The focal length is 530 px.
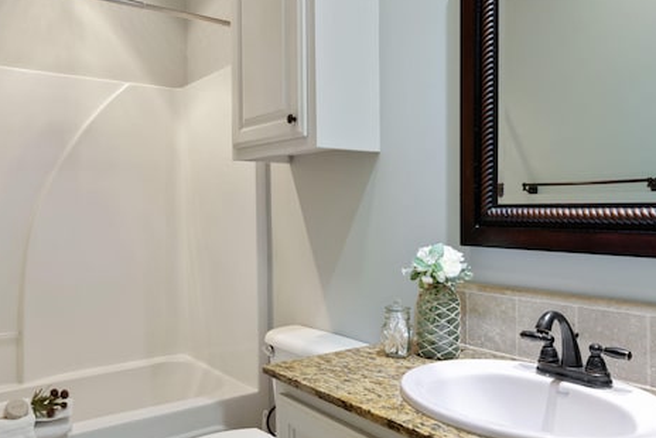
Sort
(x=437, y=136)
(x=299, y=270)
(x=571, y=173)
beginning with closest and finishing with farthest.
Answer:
(x=571, y=173)
(x=437, y=136)
(x=299, y=270)

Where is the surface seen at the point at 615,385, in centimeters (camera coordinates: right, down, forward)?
(57, 33, 111)

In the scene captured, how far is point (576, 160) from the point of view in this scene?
4.18 ft

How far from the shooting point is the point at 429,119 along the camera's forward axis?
5.22 ft

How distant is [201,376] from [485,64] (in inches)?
82.4

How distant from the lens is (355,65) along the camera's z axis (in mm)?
1692

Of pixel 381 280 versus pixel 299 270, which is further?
pixel 299 270

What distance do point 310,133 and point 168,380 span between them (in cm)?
187

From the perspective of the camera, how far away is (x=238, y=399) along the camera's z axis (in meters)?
2.31

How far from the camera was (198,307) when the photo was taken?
284cm

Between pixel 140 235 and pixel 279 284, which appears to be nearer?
pixel 279 284

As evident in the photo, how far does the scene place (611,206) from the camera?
3.95 feet

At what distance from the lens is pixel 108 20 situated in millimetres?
2848

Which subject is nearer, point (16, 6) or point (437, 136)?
point (437, 136)

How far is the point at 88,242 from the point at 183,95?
961mm

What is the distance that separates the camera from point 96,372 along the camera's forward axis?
2703 mm

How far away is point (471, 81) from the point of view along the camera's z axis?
146 cm

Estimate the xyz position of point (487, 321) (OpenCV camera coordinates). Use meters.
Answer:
(0.42, 0.27, 1.43)

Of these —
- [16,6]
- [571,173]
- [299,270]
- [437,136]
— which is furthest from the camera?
[16,6]

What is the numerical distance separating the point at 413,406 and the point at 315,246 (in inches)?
41.7

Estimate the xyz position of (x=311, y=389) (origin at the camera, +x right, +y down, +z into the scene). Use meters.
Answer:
(-0.04, 0.37, 1.18)

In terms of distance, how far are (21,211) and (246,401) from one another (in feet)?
4.77

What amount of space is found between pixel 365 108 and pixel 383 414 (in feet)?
3.29
